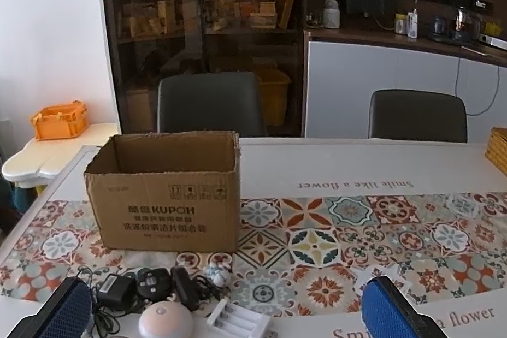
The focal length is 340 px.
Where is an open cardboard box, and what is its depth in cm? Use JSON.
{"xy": [165, 202], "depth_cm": 48.6}
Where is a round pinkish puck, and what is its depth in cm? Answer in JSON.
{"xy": [165, 325], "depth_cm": 39.0}
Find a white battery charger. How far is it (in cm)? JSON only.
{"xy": [241, 323], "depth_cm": 41.6}
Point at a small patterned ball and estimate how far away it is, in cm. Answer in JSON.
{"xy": [219, 273], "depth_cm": 46.3}
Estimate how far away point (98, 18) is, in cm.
158.9
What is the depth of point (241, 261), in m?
0.526
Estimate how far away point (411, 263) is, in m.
0.490
